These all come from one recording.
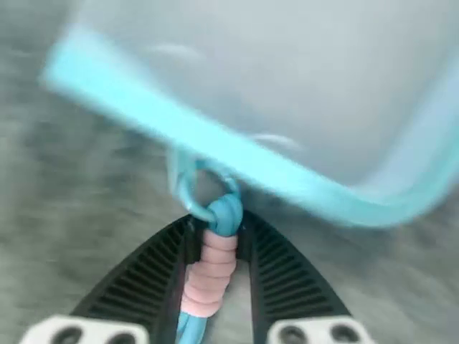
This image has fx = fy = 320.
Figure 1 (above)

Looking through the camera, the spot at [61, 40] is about 11.8 centimeters away.
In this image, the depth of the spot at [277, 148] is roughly 11.9 centimeters.
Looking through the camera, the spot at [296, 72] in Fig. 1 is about 11.5 centimeters away.
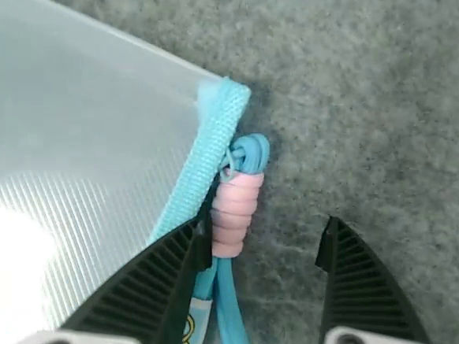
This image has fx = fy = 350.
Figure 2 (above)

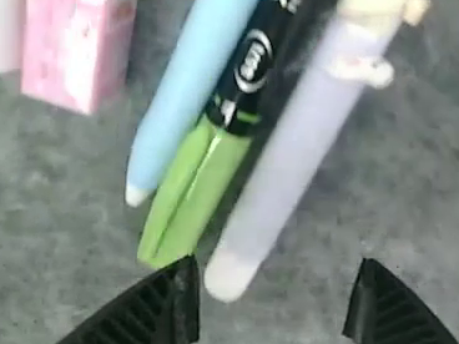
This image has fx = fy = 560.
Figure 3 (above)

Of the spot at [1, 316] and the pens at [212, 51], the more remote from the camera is the spot at [1, 316].
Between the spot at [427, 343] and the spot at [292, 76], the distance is 6.1 centimeters.
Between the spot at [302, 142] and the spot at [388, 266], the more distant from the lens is the spot at [388, 266].
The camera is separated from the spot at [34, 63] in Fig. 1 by 11.8 centimeters.
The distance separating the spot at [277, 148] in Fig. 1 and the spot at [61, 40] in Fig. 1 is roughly 8.8 centimeters.
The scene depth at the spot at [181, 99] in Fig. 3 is 11.8 centimeters.
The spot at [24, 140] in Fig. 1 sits 12.2 centimeters from the camera.
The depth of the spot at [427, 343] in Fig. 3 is 9.9 centimeters.
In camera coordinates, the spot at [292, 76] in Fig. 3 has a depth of 12.3 centimeters.
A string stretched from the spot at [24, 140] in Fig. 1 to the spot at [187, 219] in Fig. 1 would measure 6.9 centimeters.
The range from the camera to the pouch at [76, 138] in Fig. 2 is 14.0 centimeters.
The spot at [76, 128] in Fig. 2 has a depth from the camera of 14.0 centimeters.
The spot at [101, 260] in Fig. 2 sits 13.7 centimeters from the camera.
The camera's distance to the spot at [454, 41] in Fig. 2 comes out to 14.5 centimeters.
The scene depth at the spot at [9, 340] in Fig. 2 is 13.2 centimeters.
